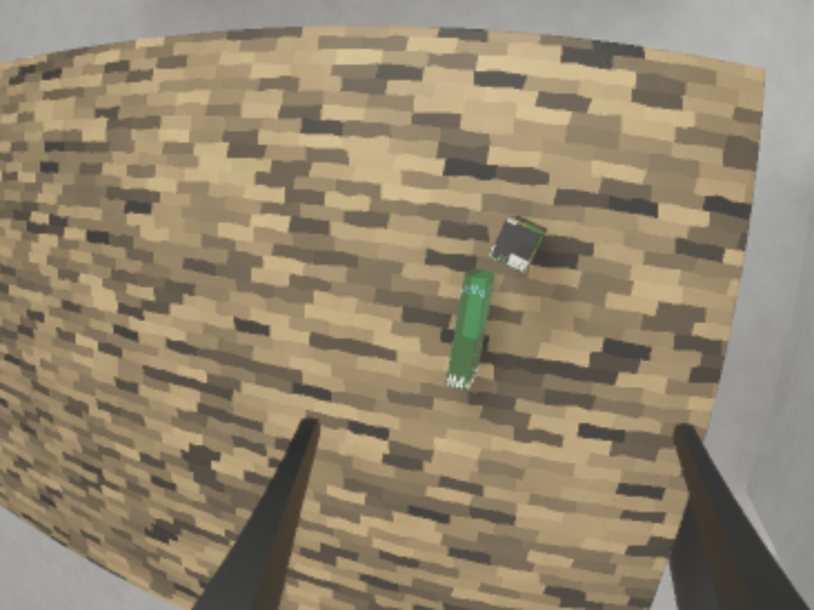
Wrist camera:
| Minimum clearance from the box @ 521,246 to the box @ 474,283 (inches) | 0.9 |
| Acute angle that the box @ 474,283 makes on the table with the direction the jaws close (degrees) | 82 |
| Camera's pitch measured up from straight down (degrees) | 20 |
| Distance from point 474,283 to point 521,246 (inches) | 2.6 |
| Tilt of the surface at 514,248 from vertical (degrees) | 90 |
